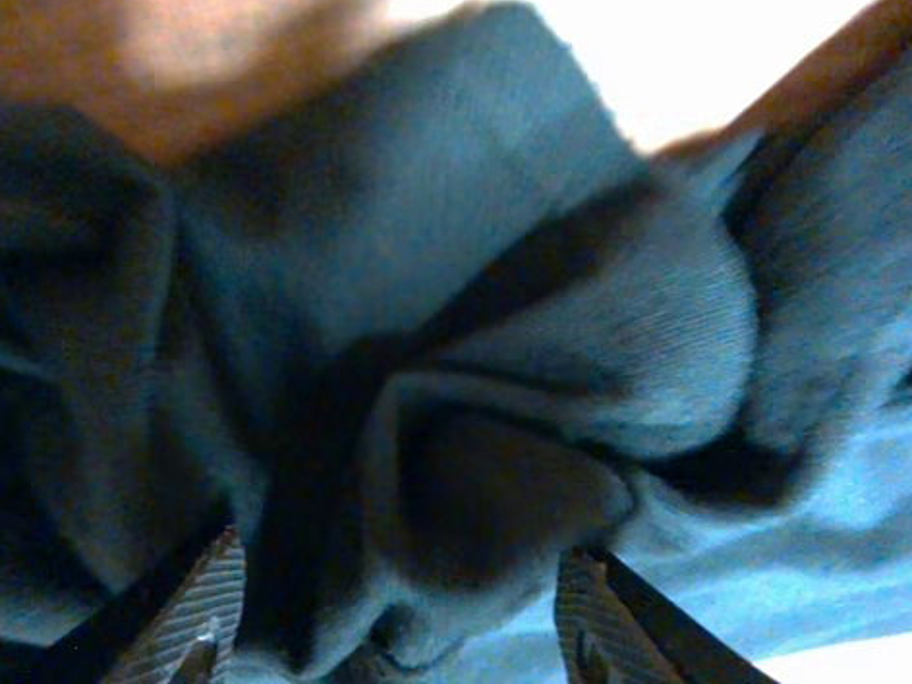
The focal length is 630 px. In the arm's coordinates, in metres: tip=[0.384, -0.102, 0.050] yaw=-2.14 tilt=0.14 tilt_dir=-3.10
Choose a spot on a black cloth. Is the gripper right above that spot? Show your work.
Black cloth: at (395, 339)
Spot straight below the gripper: (390, 453)
Error right in the image ≈ 0.001 m
Error up in the image ≈ 0.016 m
Image right, in the arm's axes = (cos(yaw), sin(yaw)) = (cos(-2.14), sin(-2.14)) = (-0.539, -0.842)
Image up, in the arm's axes = (-sin(yaw), cos(yaw)) = (0.842, -0.539)
Move = error right * image right + error up * image up = 0.001 * (-0.539, -0.842) + 0.016 * (0.842, -0.539) = (0.013, -0.009) m
New position = tip + move = (0.384, -0.102) + (0.013, -0.009) = (0.397, -0.111) m
Length of the move = sqrt(0.013^2 + (-0.009)^2) = 0.016 m
Lined up (within 0.02 m)? 0.016 < 0.02, so yes
